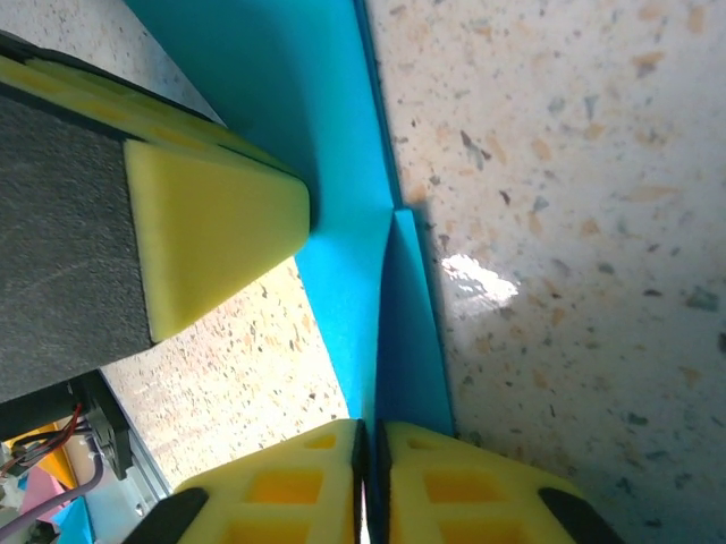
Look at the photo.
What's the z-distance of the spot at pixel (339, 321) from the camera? The distance between the lens and the spot at pixel (339, 321) is 10.3 centimeters.
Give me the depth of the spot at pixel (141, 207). The spot at pixel (141, 207) is at a depth of 6.7 centimeters.
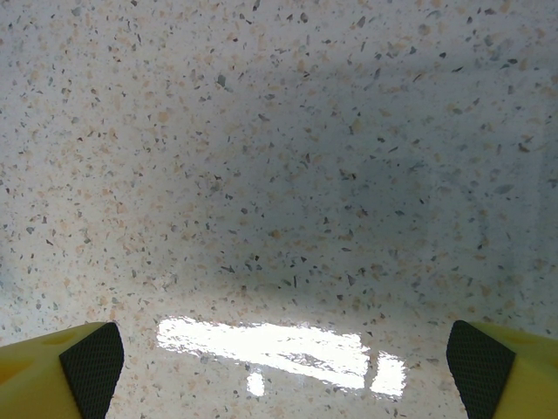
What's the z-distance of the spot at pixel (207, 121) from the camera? The distance between the lens and the spot at pixel (207, 121) is 12.5 centimeters.
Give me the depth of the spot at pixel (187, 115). The spot at pixel (187, 115) is at a depth of 12.7 centimeters.
